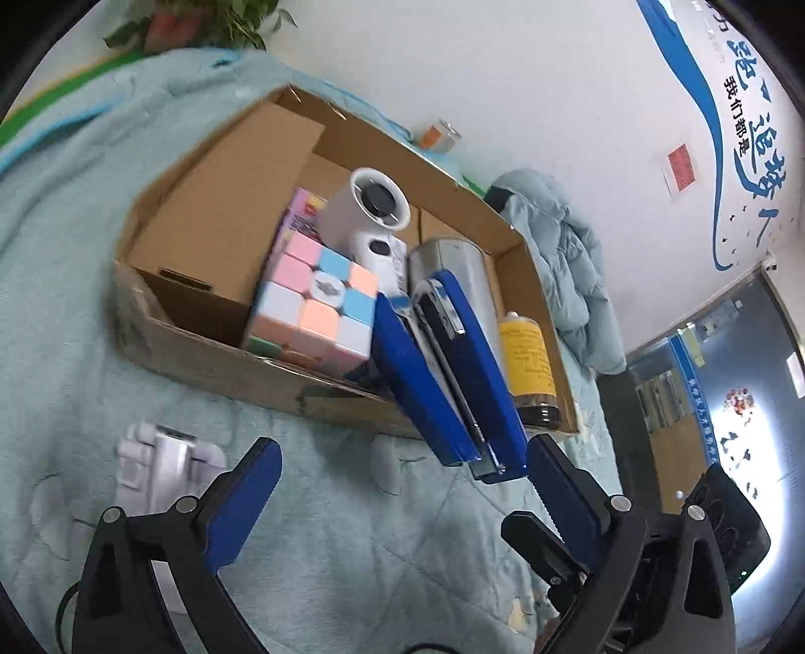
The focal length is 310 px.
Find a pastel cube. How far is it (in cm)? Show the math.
Pixel: (317, 334)
Edge pixels: (307, 356), (326, 304)
Size in pixels = sqrt((326 - 307)^2 + (356 - 304)^2) = 55 px
Actual size ≈ 2.5 cm
Depth = focal length * actual size / size in pixels = 310 * 2.5 / 55 = 14.1 cm
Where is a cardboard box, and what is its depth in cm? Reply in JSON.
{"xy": [194, 244], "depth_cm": 13.4}
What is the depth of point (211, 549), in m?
0.053
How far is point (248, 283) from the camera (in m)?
0.148
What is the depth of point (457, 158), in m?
0.792
